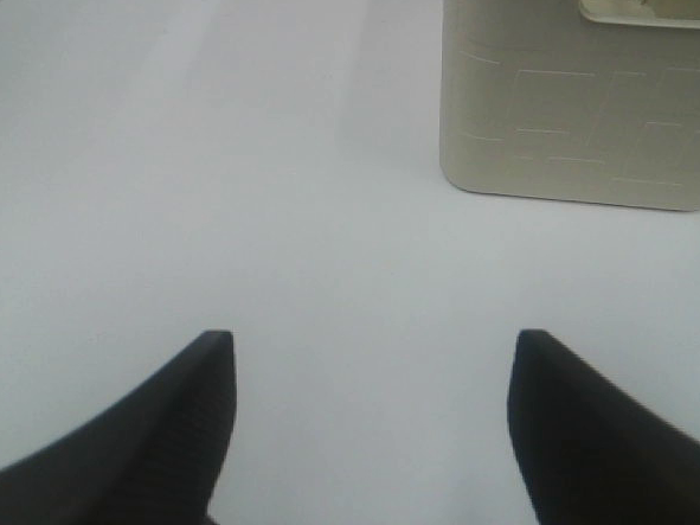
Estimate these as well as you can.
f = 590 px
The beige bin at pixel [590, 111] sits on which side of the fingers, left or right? right
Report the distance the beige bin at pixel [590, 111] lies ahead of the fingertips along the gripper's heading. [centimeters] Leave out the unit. 28.8
